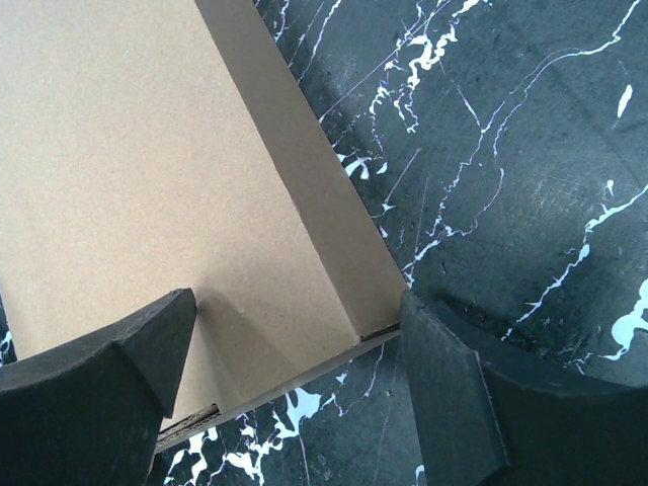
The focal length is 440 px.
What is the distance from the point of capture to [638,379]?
140mm

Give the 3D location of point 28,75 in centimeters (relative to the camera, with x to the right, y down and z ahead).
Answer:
(-14.6, -8.3, 21.3)

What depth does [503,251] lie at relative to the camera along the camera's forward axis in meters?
0.162

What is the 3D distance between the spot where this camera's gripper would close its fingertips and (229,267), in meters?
0.025

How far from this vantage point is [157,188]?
0.551 ft

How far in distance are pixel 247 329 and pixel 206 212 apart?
0.044 meters

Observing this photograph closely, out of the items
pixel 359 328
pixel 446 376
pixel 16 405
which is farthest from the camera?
pixel 359 328

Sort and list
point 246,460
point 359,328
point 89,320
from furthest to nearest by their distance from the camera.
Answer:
1. point 246,460
2. point 89,320
3. point 359,328

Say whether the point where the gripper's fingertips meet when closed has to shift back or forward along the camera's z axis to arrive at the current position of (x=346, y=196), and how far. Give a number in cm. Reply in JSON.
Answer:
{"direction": "forward", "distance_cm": 2.7}

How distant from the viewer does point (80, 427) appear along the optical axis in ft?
0.251

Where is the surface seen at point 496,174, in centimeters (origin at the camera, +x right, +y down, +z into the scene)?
(6.4, -2.5, 16.3)

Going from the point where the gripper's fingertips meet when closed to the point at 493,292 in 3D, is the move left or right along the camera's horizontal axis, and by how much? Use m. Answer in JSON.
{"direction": "right", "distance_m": 0.073}

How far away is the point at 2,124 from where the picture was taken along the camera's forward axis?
225mm

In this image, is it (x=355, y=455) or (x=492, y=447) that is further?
(x=355, y=455)

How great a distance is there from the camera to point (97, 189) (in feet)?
0.610

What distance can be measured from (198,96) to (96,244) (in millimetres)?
80

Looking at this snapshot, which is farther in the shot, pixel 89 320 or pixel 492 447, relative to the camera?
pixel 89 320

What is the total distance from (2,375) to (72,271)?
0.132m

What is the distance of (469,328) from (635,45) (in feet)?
0.374

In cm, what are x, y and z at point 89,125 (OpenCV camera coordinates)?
(-10.2, -5.1, 18.9)

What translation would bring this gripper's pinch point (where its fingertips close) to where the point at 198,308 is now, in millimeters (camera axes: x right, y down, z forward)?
(-35, 4, 8)

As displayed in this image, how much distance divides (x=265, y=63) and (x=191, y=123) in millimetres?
46

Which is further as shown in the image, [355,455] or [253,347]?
[355,455]

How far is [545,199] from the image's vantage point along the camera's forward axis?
15.5 centimetres

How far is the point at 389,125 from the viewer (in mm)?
185

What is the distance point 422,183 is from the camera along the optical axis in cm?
17.7

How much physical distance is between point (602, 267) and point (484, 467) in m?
0.099
